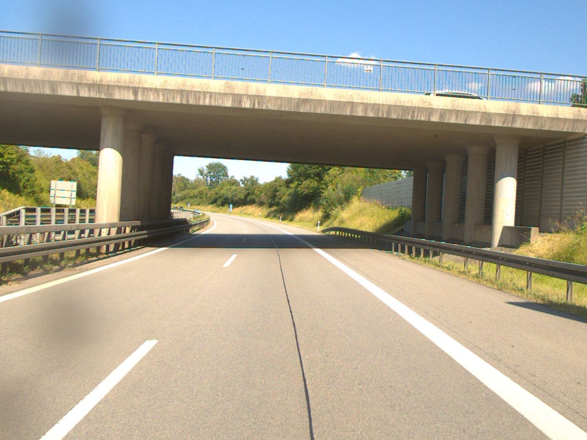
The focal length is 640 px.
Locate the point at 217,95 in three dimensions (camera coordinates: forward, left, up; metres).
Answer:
(23.65, 2.83, 4.38)

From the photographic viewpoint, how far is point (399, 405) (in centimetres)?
522

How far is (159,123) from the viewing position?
28.9 meters

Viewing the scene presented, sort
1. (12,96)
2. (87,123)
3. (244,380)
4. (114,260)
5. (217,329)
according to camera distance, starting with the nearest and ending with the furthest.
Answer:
(244,380) → (217,329) → (114,260) → (12,96) → (87,123)

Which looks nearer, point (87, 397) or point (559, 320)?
point (87, 397)

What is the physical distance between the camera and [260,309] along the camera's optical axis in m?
10.7

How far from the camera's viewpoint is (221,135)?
31619 mm

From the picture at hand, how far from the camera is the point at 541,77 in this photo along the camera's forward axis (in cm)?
2477

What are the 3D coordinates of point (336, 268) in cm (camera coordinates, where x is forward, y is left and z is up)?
(1896, -128, -138)

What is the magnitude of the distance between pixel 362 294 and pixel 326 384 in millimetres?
6886

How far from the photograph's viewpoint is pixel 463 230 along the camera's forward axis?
105 ft

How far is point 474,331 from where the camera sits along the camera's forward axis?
868cm

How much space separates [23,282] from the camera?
1486cm

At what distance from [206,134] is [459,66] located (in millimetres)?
12894

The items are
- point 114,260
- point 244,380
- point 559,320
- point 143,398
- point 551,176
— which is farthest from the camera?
point 551,176

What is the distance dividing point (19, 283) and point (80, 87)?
10.8 meters

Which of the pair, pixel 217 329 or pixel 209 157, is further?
pixel 209 157

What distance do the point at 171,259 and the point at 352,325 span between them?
1482cm

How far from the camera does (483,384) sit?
5.97m

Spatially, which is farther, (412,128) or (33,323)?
(412,128)

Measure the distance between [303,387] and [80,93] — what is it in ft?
66.1

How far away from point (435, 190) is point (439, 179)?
676mm

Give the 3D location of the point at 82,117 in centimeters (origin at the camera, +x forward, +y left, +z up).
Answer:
(2850, 941, 436)
